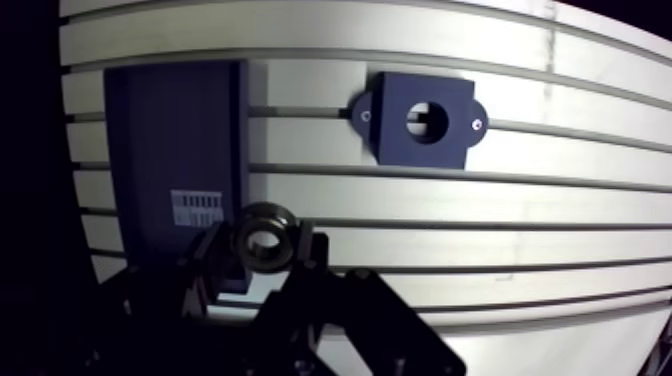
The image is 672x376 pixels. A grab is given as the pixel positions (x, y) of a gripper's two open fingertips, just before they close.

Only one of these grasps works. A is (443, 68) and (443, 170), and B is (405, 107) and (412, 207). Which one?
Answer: A

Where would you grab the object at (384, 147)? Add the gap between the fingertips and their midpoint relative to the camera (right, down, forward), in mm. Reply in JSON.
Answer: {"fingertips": [[394, 168], [412, 64]], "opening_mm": 90, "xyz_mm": [60, -67, 310]}

